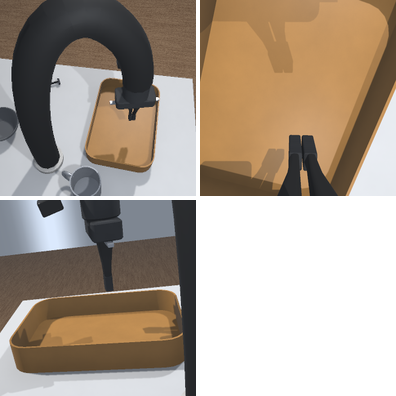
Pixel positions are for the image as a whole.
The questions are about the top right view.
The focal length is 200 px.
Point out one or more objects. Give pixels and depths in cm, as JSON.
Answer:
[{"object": "tray", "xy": [283, 90], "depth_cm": 24.7}]

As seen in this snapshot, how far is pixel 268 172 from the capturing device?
27.3cm

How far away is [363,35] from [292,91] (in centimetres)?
10.5

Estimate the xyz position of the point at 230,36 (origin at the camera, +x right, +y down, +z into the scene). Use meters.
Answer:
(-0.077, -0.071, 0.228)

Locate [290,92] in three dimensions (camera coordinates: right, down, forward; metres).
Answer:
(-0.009, -0.007, 0.248)

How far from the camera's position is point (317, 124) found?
0.26m

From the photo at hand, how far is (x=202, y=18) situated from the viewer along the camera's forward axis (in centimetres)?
19.6

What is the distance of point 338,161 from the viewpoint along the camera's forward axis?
10.84 inches

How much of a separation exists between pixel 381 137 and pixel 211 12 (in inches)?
10.15

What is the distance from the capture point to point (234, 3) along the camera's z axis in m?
0.22

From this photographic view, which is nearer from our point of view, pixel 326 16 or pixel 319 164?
pixel 326 16

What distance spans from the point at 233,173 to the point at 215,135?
59 millimetres

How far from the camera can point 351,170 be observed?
0.24 meters

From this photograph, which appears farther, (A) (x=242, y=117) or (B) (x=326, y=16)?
(A) (x=242, y=117)

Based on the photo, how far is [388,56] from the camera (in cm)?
23.2

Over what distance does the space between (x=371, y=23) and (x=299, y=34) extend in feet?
0.27

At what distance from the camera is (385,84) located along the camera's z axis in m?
0.22
